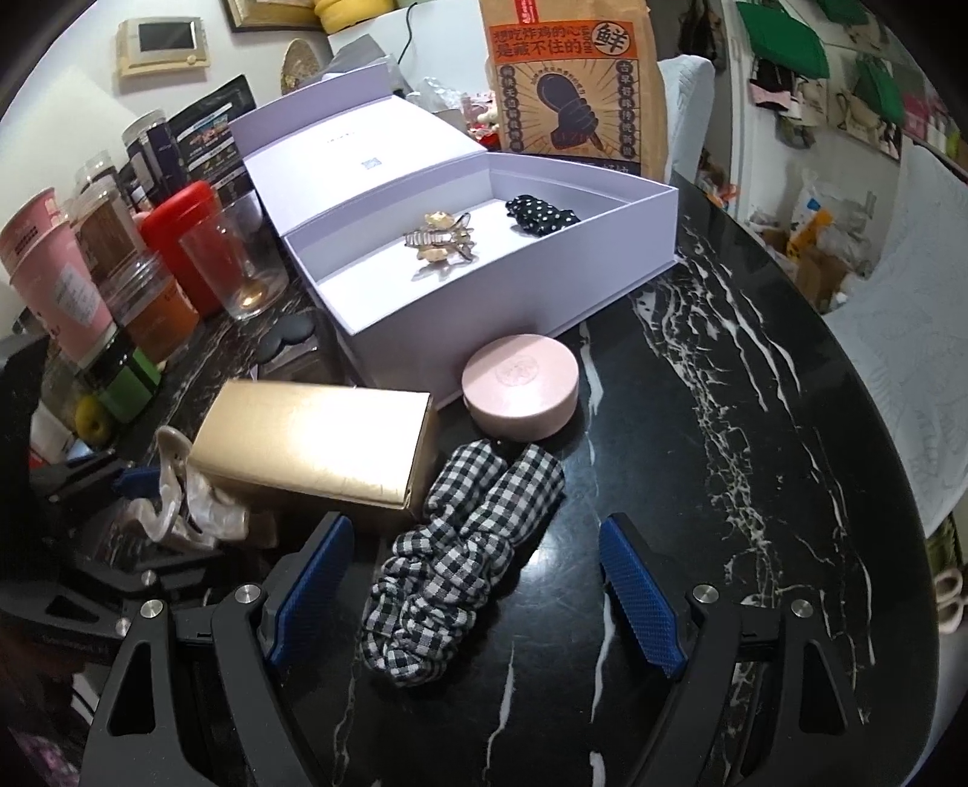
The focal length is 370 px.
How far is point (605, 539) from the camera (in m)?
0.110
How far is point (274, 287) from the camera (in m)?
0.302
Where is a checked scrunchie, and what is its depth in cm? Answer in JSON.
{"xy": [466, 545], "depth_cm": 11.2}
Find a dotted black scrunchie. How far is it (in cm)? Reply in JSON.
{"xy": [542, 215], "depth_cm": 25.3}
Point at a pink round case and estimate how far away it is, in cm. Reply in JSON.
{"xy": [521, 385], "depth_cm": 14.9}
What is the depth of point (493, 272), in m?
0.150
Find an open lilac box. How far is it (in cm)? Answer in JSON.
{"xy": [484, 285], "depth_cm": 15.2}
